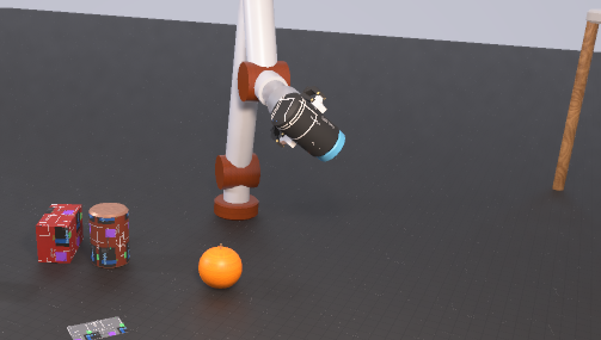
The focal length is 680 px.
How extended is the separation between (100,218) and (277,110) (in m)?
0.390

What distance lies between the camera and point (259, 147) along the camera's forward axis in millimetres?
2145

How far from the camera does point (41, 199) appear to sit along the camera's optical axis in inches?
62.21

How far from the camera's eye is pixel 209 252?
119.2 cm

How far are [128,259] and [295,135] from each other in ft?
1.399

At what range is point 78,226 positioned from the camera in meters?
1.327

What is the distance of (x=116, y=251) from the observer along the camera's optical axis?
1.242 m

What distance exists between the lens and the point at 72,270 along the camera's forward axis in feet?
4.050

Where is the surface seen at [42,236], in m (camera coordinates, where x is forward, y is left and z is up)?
(1.240, 0.486, -0.125)

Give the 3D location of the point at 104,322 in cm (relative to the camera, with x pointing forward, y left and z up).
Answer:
(106.2, 31.5, -24.6)

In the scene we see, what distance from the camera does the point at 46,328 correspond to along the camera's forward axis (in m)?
1.031

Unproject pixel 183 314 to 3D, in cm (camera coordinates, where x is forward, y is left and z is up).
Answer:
(110.9, 19.4, -24.0)

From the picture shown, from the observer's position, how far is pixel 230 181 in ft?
4.948

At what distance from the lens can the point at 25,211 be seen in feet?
4.922
